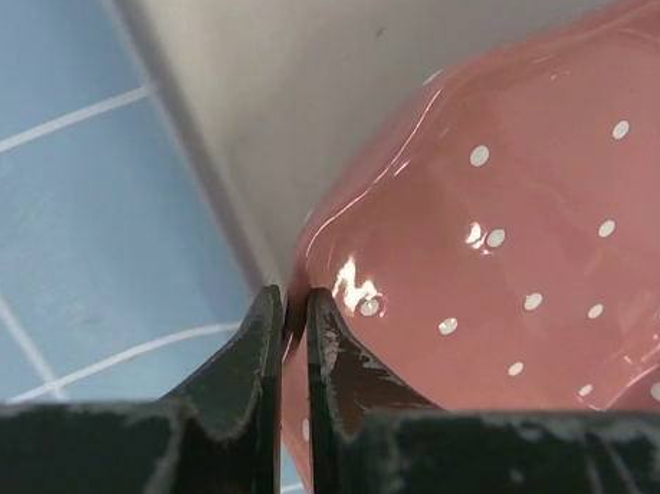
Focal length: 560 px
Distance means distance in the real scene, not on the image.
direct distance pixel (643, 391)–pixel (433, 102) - 13.4 cm
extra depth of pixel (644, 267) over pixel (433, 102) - 3.8 cm
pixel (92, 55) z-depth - 15.7 cm
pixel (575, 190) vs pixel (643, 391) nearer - pixel (575, 190)
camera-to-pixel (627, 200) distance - 17.2 cm
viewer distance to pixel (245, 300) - 19.6 cm
